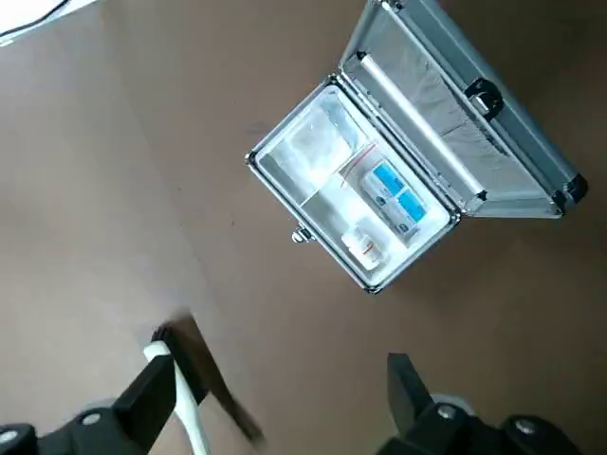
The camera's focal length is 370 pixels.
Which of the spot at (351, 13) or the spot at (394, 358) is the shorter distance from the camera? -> spot at (394, 358)
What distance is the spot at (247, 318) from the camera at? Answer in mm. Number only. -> 621
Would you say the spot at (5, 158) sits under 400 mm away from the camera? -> no
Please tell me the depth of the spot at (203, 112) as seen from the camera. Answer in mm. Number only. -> 571
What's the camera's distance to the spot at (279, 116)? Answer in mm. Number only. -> 570
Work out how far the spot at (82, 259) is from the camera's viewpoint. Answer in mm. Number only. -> 610
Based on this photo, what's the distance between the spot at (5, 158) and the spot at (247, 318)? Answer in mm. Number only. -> 467
